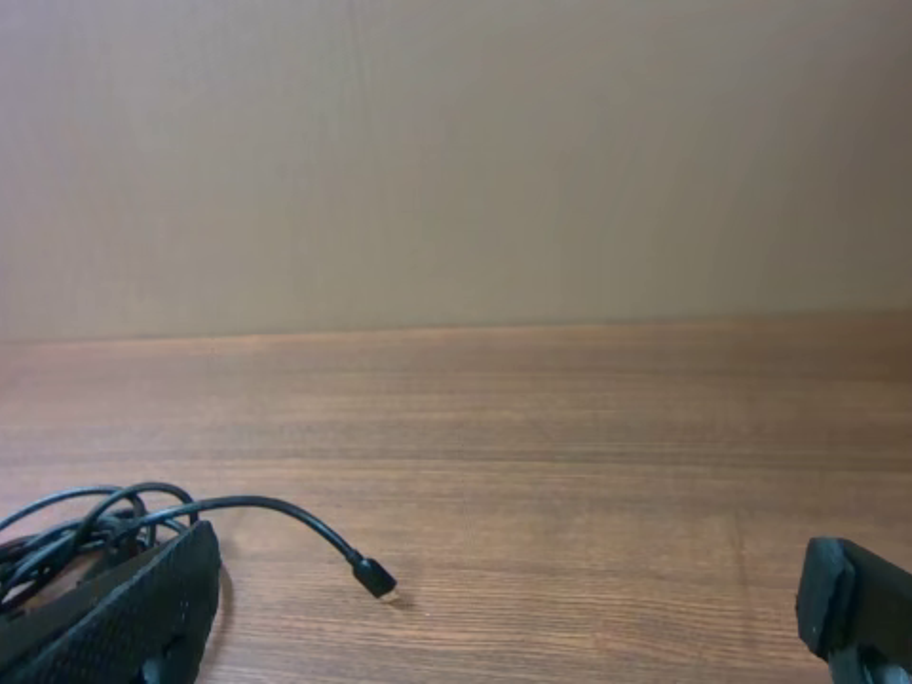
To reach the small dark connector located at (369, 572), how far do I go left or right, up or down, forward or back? 7.9 cm left, then 17.3 cm down, then 16.9 cm forward
